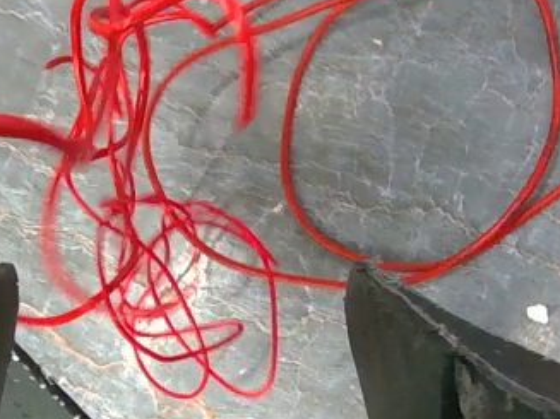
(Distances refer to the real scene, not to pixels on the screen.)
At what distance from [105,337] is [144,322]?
0.020 metres

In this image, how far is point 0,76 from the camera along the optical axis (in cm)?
30.2

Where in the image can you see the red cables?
[158, 192]

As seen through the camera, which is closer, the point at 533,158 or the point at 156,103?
the point at 533,158

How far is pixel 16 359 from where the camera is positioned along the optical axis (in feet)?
0.965

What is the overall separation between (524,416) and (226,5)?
0.228 metres

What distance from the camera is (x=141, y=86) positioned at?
28.3 centimetres

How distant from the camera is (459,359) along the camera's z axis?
3.80 inches

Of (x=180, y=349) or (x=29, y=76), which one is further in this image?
(x=29, y=76)

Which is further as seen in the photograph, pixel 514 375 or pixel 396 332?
pixel 396 332

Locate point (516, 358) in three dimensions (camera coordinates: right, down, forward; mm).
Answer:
(32, 21, 98)

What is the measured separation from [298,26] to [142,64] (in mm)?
69

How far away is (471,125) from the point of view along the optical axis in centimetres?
24.9

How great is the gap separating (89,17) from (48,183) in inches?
3.04

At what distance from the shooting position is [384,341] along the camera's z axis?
0.420 ft

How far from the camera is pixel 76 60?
291 millimetres

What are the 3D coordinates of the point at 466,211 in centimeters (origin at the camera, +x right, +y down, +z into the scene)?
(6.5, 0.1, 24.8)

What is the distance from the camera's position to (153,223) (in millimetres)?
279
